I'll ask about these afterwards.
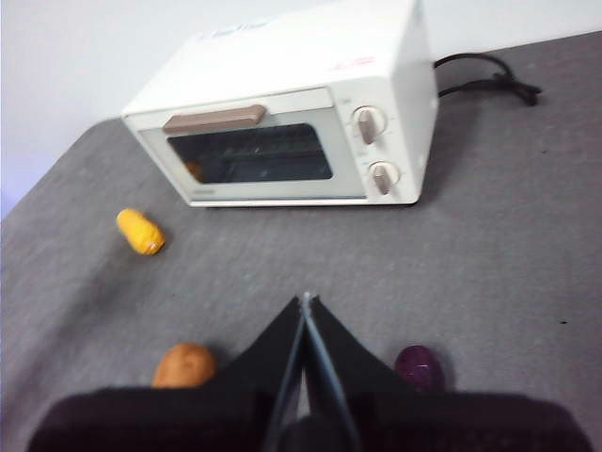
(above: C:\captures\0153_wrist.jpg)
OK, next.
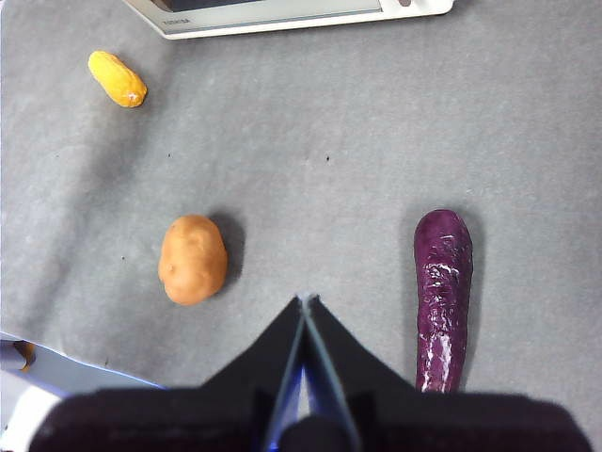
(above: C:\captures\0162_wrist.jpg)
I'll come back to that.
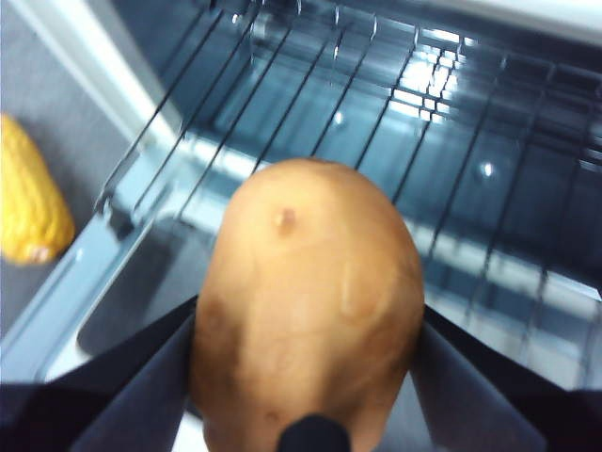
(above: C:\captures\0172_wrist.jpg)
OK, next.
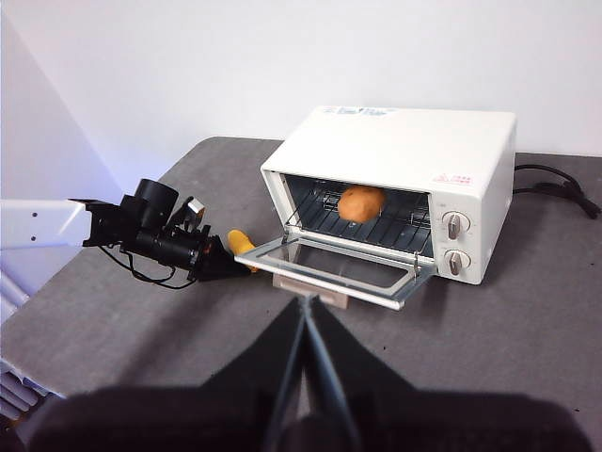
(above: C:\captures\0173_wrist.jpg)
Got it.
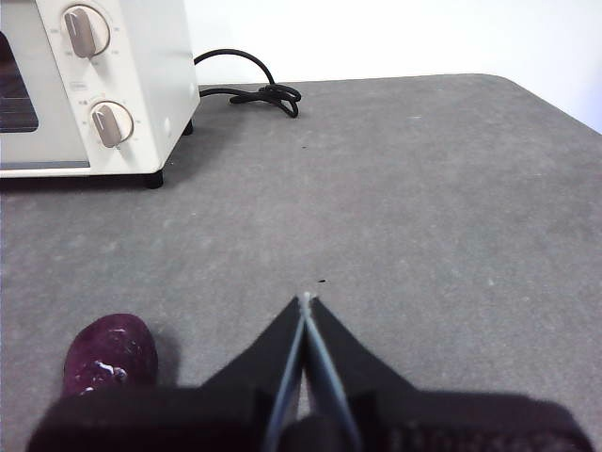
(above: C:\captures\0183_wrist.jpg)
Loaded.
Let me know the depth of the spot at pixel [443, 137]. 536 millimeters
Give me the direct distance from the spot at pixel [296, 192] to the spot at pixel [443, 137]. 227 millimeters
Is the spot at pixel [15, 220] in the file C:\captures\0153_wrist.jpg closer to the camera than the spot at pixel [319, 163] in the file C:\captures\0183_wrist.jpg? no
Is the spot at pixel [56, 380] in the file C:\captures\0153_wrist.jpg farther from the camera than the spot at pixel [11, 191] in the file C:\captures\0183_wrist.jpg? yes
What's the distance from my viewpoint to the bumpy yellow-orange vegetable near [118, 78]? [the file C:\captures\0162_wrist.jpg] 550 millimeters
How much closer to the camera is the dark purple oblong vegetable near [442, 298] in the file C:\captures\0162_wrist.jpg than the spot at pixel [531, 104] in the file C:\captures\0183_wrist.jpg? 322 millimeters
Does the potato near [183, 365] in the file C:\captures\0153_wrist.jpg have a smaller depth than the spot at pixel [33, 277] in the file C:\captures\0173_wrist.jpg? yes
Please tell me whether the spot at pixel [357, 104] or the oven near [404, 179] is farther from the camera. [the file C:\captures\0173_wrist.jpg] the spot at pixel [357, 104]
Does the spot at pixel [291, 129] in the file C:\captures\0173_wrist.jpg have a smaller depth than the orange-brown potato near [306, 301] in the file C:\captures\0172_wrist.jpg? no
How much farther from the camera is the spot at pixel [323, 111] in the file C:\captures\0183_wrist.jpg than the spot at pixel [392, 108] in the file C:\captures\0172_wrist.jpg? 339 millimeters
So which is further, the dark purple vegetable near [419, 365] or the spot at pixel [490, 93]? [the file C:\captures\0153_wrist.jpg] the spot at pixel [490, 93]
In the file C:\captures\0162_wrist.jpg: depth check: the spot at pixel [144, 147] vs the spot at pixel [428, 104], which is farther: the spot at pixel [144, 147]
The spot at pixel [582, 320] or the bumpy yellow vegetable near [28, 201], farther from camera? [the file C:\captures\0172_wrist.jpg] the bumpy yellow vegetable near [28, 201]
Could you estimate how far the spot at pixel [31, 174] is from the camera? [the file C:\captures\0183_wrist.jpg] 398 millimeters
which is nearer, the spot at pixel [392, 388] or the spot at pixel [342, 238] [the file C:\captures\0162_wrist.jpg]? the spot at pixel [392, 388]
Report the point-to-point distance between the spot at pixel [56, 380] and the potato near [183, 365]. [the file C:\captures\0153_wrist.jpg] 234 millimeters
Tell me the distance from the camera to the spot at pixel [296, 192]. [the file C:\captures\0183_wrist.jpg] 426 millimeters
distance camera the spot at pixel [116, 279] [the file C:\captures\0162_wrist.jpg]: 505 millimeters
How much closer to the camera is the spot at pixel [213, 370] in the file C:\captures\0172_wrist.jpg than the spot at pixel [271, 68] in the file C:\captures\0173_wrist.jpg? 920 millimeters
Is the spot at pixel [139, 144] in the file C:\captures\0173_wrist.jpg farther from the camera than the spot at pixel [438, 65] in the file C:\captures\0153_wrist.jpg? yes
